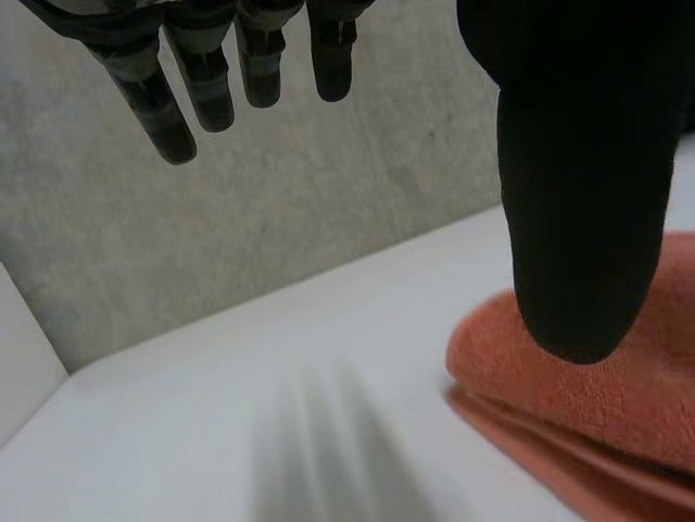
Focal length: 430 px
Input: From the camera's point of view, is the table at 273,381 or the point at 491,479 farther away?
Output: the table at 273,381
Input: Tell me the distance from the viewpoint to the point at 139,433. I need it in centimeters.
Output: around 40.3 centimeters
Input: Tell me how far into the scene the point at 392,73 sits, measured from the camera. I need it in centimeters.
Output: around 65.8 centimeters
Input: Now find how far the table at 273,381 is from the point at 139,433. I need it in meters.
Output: around 0.135 meters
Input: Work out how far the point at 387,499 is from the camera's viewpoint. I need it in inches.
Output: around 9.3 inches
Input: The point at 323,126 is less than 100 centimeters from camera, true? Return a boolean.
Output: true
